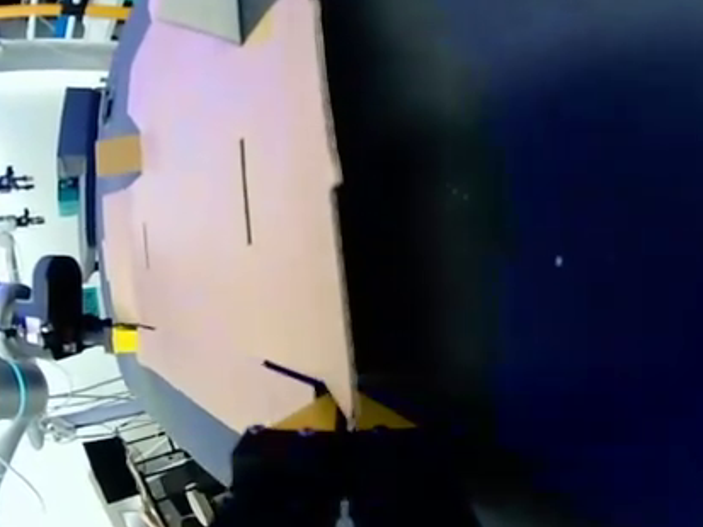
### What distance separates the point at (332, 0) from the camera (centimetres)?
about 9.5cm

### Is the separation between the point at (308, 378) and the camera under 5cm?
nope

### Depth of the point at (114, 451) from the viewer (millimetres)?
about 1377mm

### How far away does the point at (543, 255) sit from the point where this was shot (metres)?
about 0.063m

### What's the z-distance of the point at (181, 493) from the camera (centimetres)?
about 181.8cm

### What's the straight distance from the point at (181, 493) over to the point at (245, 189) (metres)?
about 2.547m

